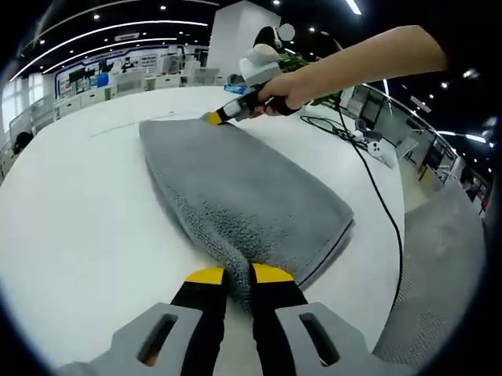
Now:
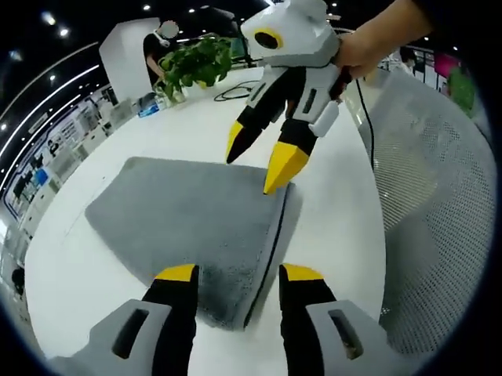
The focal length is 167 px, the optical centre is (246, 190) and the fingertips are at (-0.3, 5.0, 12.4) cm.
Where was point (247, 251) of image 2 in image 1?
[301, 251]
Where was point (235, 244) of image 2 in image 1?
[293, 238]
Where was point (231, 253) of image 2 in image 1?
[287, 244]
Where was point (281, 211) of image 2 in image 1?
[338, 237]
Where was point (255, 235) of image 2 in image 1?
[313, 241]
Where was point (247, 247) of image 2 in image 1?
[303, 247]
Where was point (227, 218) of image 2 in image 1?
[295, 212]
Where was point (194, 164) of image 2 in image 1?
[275, 153]
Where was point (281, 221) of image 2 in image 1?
[335, 245]
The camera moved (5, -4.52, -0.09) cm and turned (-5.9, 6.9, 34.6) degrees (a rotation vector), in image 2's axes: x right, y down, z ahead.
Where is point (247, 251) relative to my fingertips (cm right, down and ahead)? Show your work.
In image 1: (301, 251)
Lens distortion: too large to triangulate
Estimated depth ~ 14.7 cm
Right of the camera ~ 0.1 cm
Down from the camera ~ 5.7 cm
From the fingertips = (right, down, depth) - fingertips = (0.1, 5.7, 14.7) - (-0.3, 5.0, 12.4) = (0.4, 0.7, 2.3) cm
If I closed now, would that point be between the fingertips? no
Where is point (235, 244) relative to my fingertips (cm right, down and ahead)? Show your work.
In image 1: (293, 238)
Lens distortion: too large to triangulate
Estimated depth ~ 15.5 cm
Right of the camera ~ -1.0 cm
Down from the camera ~ 5.2 cm
From the fingertips = (right, down, depth) - fingertips = (-1.0, 5.2, 15.5) - (-0.3, 5.0, 12.4) = (-0.7, 0.2, 3.1) cm
If I closed now, would that point be between the fingertips? no
